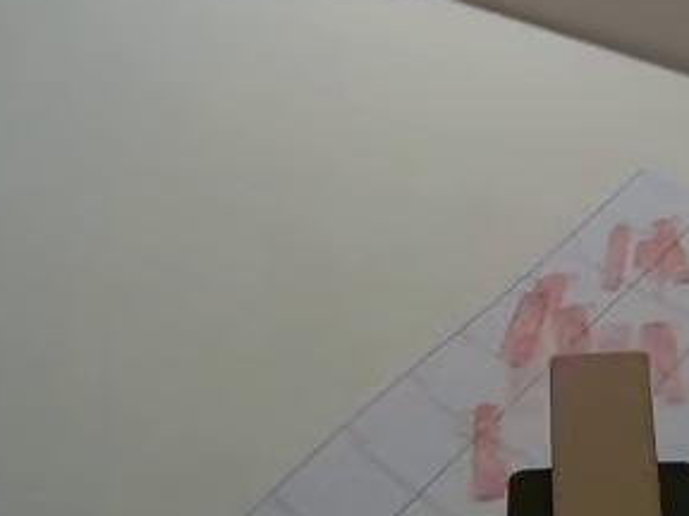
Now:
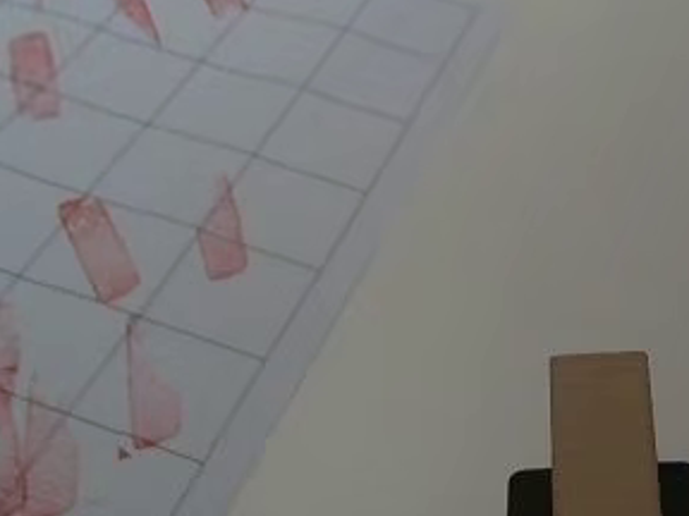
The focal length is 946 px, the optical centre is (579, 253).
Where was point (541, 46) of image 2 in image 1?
out of view
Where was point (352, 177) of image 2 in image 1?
out of view
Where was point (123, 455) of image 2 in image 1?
out of view
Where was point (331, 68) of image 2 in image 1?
out of view
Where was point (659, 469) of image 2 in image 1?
on the gripper
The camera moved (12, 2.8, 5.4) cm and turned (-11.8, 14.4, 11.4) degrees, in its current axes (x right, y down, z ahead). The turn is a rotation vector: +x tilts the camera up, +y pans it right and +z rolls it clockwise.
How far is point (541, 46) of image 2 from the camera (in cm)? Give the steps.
Same point in image 1: out of view, so can't triangulate
Depth ≈ 34.2 cm
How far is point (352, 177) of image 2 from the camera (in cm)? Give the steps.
Same point in image 1: out of view, so can't triangulate
Depth ≈ 30.1 cm
